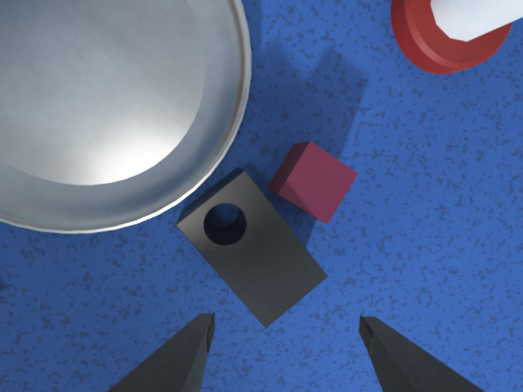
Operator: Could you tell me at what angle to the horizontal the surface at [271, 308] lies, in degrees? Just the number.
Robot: 0
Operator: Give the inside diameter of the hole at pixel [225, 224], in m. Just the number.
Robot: 0.025
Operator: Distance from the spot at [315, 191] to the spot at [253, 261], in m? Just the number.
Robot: 0.058
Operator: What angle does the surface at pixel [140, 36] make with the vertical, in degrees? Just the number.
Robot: 90
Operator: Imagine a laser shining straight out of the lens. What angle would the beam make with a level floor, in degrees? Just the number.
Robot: 78
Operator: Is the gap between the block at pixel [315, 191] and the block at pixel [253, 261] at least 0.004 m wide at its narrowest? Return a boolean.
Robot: true
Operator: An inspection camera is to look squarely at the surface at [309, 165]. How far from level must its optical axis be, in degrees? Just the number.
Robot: 90
